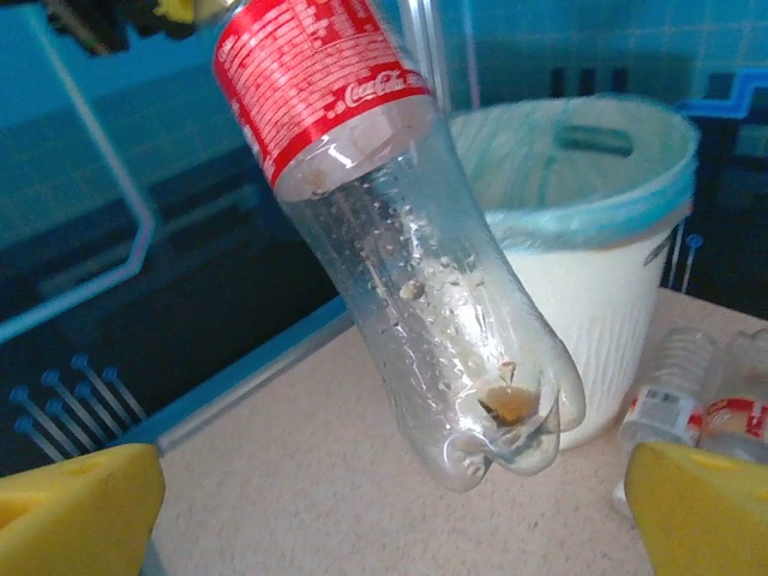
### Which horizontal direction in the image must a gripper holding the small plastic bottle located at (665, 411) go to deliver it to the pink-labelled bottle located at (345, 131), left or right?
Left.

### If you widened the canvas to add room next to the pink-labelled bottle located at (345, 131) on the side away from the small plastic bottle located at (665, 411), which edge would you extend, right or left?
Left.

### Pulled directly away from the camera, would the pink-labelled bottle located at (345, 131) lead the way ahead of the small plastic bottle located at (665, 411)?
No.

